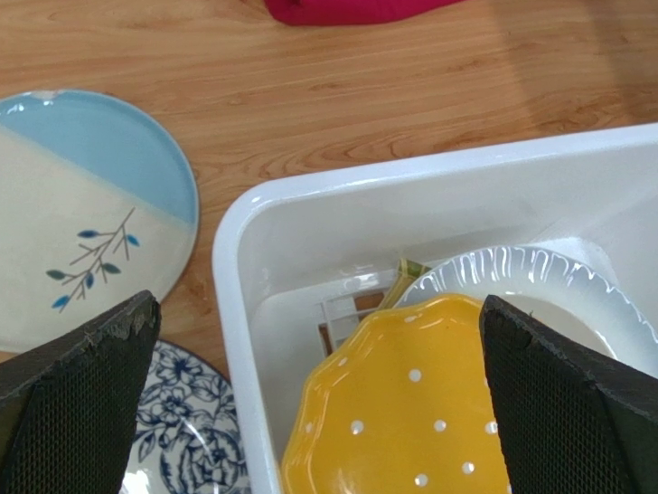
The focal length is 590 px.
**A hand reaching in from which edge of the photo is more likely to knock the blue floral plate at (x=189, y=473), right or left?**
Left

**If this photo were cropped to just its right half, would most of the cream-and-blue sprig plate at (x=48, y=214) survive the crop?**
No

**Poking the blue floral plate at (x=189, y=473) so it moves toward the image's vertical centre line: left or right side?**
Left

